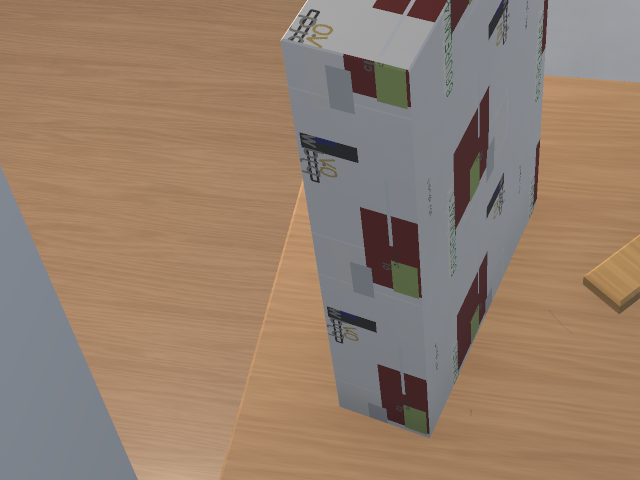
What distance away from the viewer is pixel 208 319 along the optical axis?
175.1 centimetres

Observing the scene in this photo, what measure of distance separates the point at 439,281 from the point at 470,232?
45mm

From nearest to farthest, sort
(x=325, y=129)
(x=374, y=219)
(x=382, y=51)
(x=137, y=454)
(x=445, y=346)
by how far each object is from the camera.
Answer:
(x=382, y=51)
(x=325, y=129)
(x=374, y=219)
(x=445, y=346)
(x=137, y=454)

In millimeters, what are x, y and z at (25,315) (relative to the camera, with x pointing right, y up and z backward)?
(-278, -71, -1216)

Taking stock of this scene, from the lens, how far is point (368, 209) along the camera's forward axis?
23.04 inches

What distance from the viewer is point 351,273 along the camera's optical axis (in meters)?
0.633

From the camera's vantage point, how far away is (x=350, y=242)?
612mm

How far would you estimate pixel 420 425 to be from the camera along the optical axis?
722 millimetres

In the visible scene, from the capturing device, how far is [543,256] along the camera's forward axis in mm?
801

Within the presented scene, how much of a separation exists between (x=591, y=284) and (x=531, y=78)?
141 millimetres

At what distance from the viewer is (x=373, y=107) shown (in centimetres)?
52.9

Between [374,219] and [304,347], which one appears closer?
[374,219]

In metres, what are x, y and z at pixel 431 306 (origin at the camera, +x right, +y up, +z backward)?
(0.056, -0.033, -0.645)

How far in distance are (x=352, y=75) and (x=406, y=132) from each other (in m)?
0.034

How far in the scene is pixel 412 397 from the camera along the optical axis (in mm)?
702

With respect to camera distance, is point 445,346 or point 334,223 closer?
point 334,223

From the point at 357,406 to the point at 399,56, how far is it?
0.932 ft
